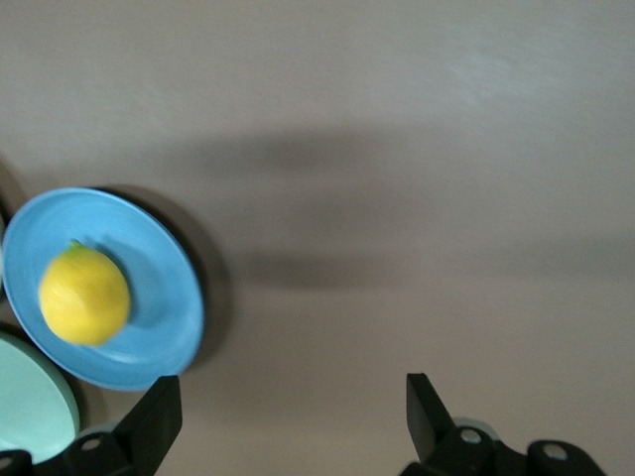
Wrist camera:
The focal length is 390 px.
What's nearer the camera in this picture, pixel (353, 66) or pixel (347, 252)? Return JSON. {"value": "pixel (353, 66)"}
Out of the lemon at (84, 295) and pixel (221, 457), which one is the farther away? Return JSON. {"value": "pixel (221, 457)"}
Could you estimate how far pixel (609, 103) is from the camera? [millimetres] A rough figure will do. Return JSON. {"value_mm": 252}
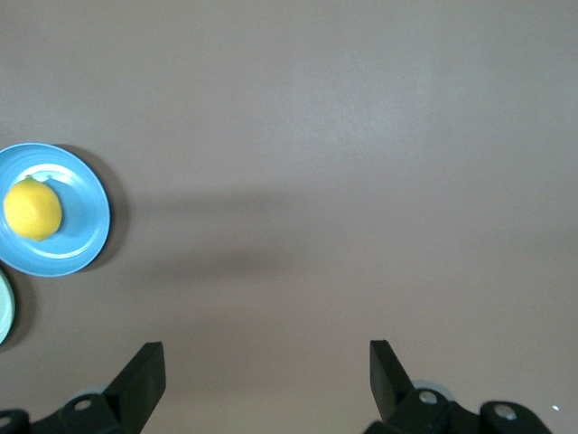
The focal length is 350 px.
Could you estimate how far pixel (152, 76) is from the camera? [millimetres] A rough figure will do. Return JSON. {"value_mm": 496}
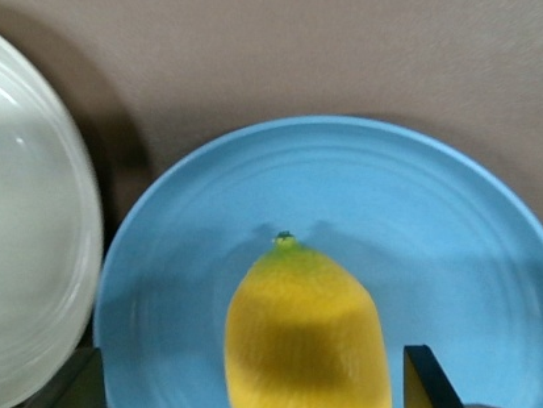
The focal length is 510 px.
Could you estimate how far the lemon at (309, 363) is from the camera? [millimetres] A rough figure will do. Return JSON. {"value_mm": 171}
